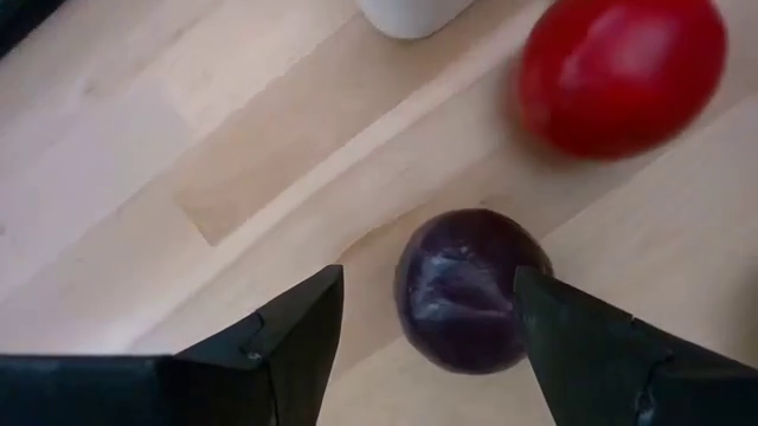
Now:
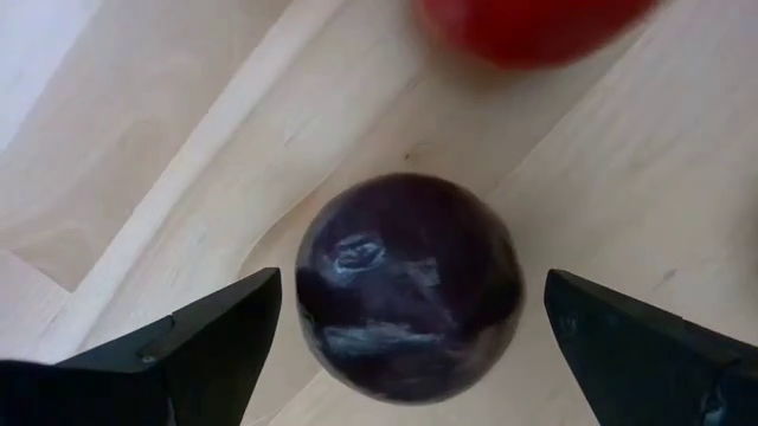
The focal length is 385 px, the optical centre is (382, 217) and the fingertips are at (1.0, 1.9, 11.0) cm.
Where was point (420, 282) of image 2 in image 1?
[489, 277]
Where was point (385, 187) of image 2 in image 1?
[474, 214]
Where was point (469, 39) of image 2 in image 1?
[547, 130]
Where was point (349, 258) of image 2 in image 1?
[451, 253]
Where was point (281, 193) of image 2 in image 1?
[384, 208]
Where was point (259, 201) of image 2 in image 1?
[369, 209]
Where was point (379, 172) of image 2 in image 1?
[465, 206]
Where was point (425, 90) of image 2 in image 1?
[500, 161]
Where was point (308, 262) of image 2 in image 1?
[418, 252]
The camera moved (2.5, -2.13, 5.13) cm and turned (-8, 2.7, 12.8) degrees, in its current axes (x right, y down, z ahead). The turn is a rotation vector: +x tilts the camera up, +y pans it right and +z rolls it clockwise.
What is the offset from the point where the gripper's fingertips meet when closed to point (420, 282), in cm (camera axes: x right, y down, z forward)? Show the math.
In image 1: (489, 277)
Lens distortion: small
With the camera's turn undone = (489, 277) rotated by (8, -2.7, -12.8) degrees = (474, 200)
Disparity in y = 200 - 282 = -82 px
Pixels from centre = 200 - 217 = -17 px
Depth = (focal length * move down - pixels from centre * move ahead) / disparity = (385 * (-2.13) - (-17) * 5.13) / (-82) = (-820.05 - (-87.21)) / (-82) = -732.84 / (-82) = 8.9 cm
Right of the camera = (x - centre x) * depth / focal length = (420 - 382) * 8.9 / 385 = 0.9 cm
Down from the camera = (y - centre y) * depth / focal length = (282 - 217) * 8.9 / 385 = 1.5 cm
From the fingertips = (right, down, depth) - fingertips = (0.9, 1.5, 8.9) - (1.0, 1.9, 11.0) = (-0.1, -0.4, -2.1) cm
If I closed now, would that point be between the fingertips? maybe
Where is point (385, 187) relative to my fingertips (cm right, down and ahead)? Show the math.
In image 1: (474, 214)
Lens distortion: small
With the camera's turn undone = (474, 214) rotated by (8, -2.7, -12.8) degrees = (447, 142)
Disparity in x = 447 - 385 = 62 px
Pixels from centre = 447 - 382 = 65 px
Depth = (focal length * move right - pixels from centre * move ahead) / disparity = (385 * 2.5 - 65 * 5.13) / 62 = (962.5 - 333.45) / 62 = 629.05 / 62 = 10.1 cm
Right of the camera = (x - centre x) * depth / focal length = (385 - 382) * 10.1 / 385 = 0.1 cm
Down from the camera = (y - centre y) * depth / focal length = (187 - 217) * 10.1 / 385 = -0.8 cm
From the fingertips = (right, down, depth) - fingertips = (0.1, -0.8, 10.1) - (1.0, 1.9, 11.0) = (-0.9, -2.7, -0.9) cm
If I closed now, would that point be between the fingertips? no
